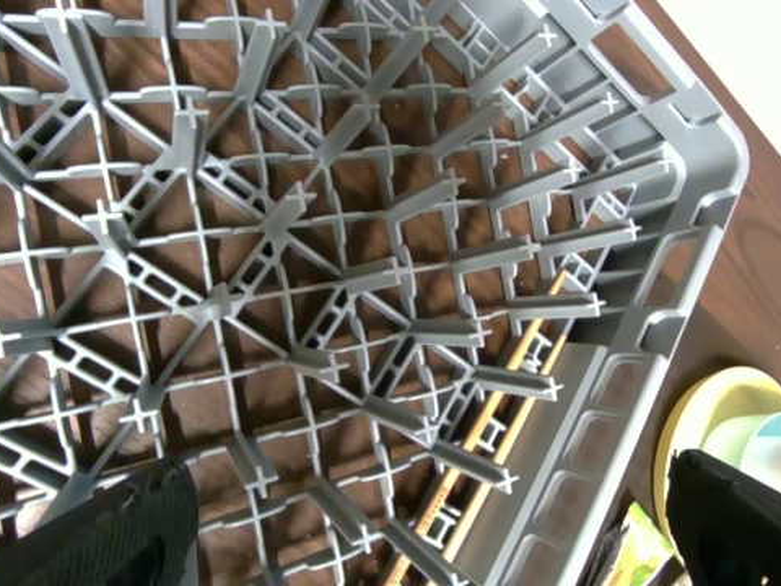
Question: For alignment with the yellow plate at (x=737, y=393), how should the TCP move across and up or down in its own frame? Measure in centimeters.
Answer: 26.1 centimetres to the right, 19.5 centimetres down

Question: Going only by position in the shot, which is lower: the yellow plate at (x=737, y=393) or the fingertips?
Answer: the fingertips

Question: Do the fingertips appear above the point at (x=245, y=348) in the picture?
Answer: no

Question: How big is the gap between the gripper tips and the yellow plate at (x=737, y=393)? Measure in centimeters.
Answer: 43.4 centimetres

